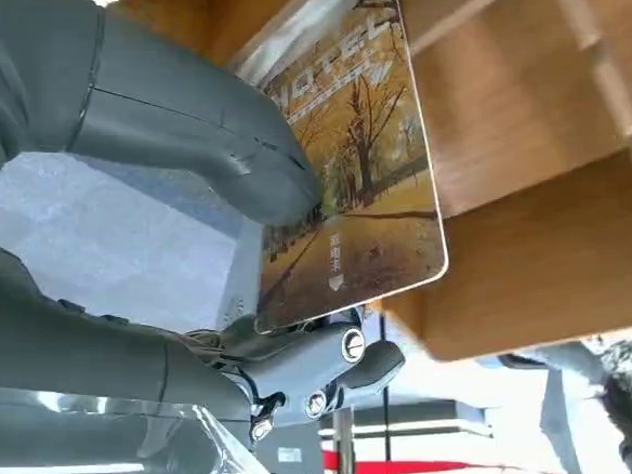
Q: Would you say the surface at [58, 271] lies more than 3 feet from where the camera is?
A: Yes
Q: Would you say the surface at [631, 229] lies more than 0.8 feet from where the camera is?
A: No
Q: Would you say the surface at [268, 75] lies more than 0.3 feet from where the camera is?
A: Yes
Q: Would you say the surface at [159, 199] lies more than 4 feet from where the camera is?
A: Yes
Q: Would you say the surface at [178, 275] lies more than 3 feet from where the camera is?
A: Yes
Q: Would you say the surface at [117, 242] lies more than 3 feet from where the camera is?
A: Yes
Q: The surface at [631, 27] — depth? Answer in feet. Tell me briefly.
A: From the lens, the surface at [631, 27] is about 0.5 feet away.
